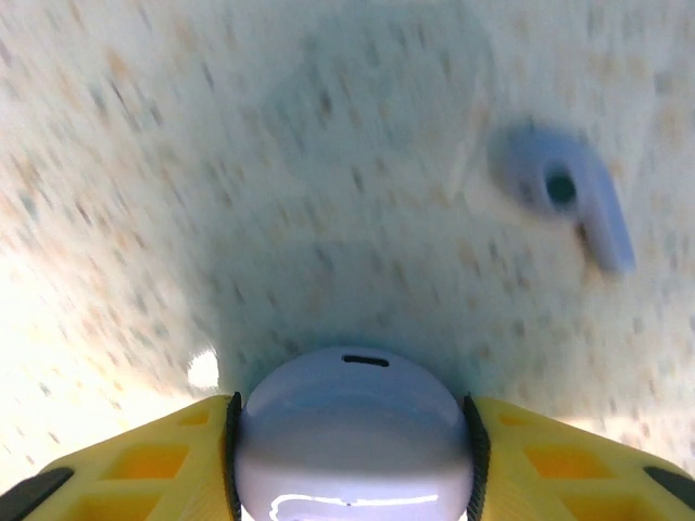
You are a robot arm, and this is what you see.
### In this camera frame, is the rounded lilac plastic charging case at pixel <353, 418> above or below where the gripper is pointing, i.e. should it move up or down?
up

